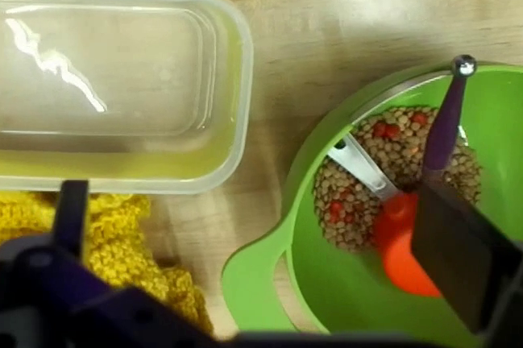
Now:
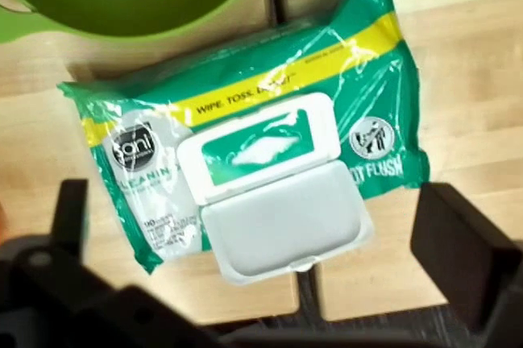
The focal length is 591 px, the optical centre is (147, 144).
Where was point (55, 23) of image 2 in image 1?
out of view
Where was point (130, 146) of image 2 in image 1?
out of view
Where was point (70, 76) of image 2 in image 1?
hidden
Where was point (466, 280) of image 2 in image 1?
on the gripper
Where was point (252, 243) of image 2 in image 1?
out of view
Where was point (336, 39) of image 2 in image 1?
out of view
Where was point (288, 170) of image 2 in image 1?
out of view
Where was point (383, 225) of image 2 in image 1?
out of view
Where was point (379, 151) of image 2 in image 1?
out of view
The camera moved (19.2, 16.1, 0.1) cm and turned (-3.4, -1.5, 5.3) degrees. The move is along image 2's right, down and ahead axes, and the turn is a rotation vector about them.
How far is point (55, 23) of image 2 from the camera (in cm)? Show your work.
Same point in image 1: out of view, so can't triangulate
Depth by eye ≈ 34.0 cm
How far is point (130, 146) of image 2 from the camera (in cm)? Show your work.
Same point in image 1: out of view, so can't triangulate
Depth by eye ≈ 41.1 cm
